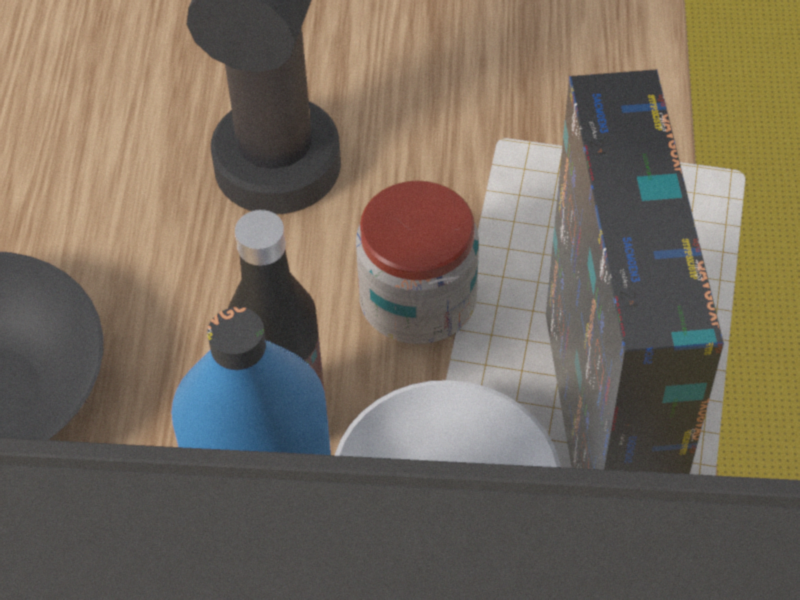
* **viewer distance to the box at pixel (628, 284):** 94.3cm.
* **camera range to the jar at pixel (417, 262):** 116.7cm.
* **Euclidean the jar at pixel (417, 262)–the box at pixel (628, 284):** 25.4cm.
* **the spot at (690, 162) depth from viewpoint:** 134.0cm.
